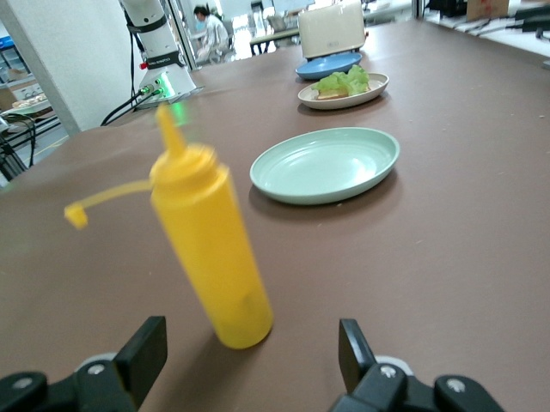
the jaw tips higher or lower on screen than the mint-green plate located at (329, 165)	lower
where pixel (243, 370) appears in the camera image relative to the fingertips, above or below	below
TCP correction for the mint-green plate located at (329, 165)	86 millimetres right, 83 millimetres up
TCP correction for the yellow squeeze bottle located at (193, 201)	32 millimetres left, 62 millimetres up
